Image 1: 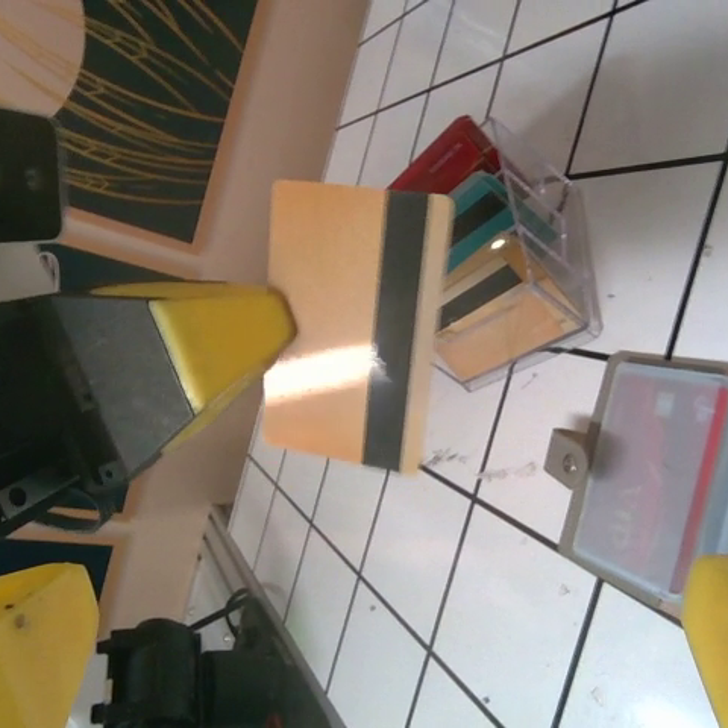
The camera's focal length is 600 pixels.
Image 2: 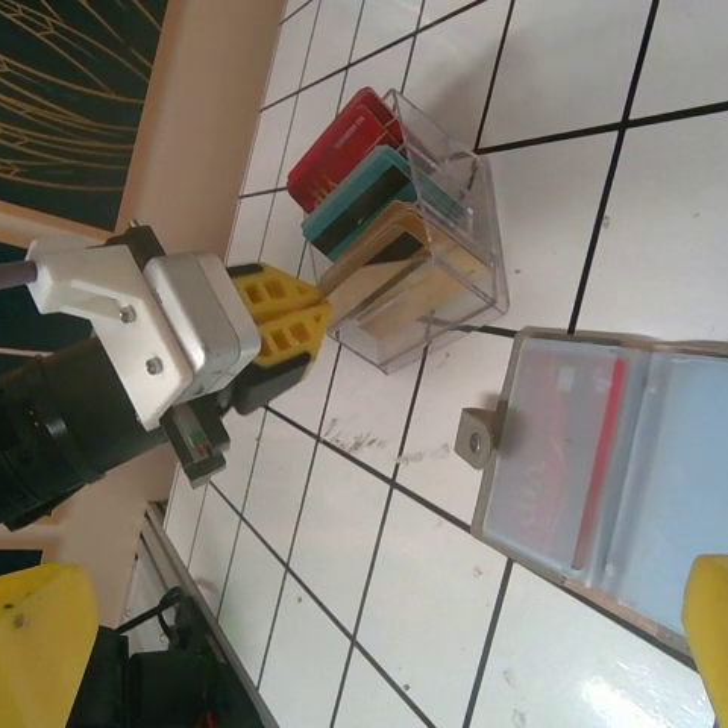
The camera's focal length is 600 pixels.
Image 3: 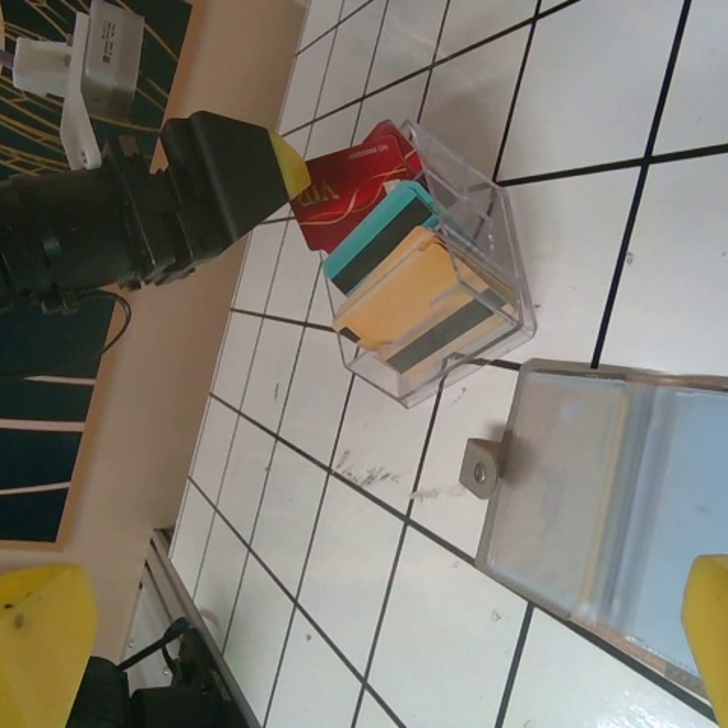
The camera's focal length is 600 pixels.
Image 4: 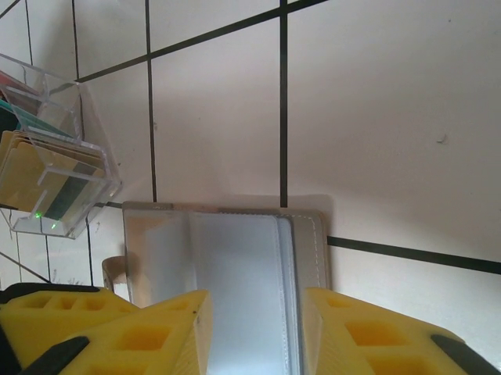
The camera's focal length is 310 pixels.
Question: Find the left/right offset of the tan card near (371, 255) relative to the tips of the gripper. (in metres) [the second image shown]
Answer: left: 0.004

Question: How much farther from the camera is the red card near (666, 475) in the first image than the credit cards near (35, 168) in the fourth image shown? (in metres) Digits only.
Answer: 0.040

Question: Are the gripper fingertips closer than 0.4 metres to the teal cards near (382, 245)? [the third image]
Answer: Yes.

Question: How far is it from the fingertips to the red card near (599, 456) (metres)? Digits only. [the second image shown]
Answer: 0.168

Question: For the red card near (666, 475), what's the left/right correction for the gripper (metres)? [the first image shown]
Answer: right: 0.121

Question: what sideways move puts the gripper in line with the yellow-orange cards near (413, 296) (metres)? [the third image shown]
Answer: right: 0.017

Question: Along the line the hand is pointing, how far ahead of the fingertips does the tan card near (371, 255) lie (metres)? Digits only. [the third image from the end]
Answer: 0.243

